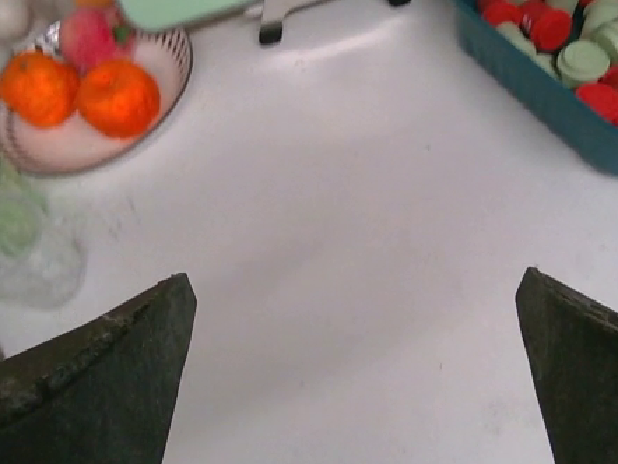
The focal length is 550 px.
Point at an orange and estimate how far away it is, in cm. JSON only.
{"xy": [118, 97], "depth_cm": 45.8}
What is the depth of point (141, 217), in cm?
46.3
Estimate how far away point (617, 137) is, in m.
0.351
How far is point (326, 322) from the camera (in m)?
0.391
